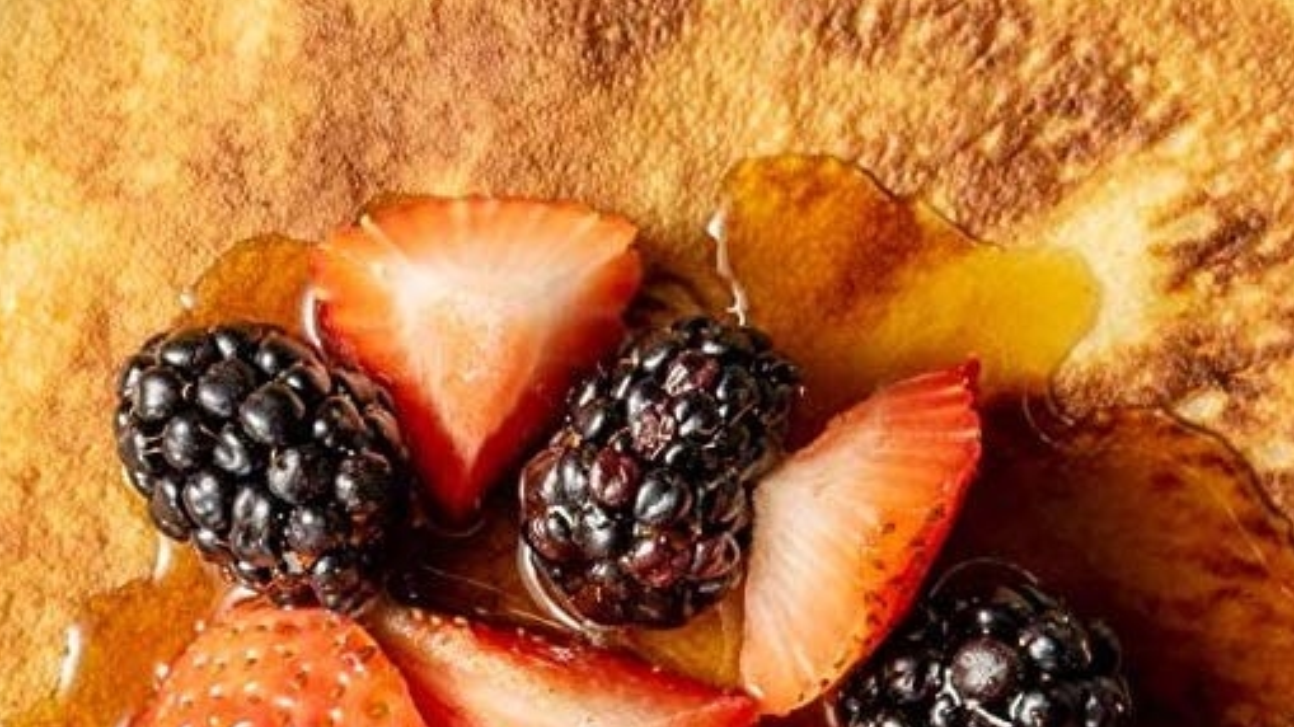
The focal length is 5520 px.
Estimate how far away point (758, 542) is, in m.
0.51
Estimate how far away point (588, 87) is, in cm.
53.0
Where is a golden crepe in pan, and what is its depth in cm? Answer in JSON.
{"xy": [629, 57], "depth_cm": 52.9}
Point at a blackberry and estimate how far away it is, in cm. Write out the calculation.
Position in the image: (654, 474)
Edge pixels: (575, 616), (743, 321)
Size in pixels = sqrt((743 - 575)^2 + (616 - 321)^2) = 339 px
True size: about 3.1 cm
Depth = focal length * true size / size in pixels = 5520 * 3.1 / 339 = 50.5 cm
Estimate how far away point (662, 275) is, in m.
0.53
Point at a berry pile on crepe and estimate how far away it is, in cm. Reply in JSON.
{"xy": [575, 705], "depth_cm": 51.1}
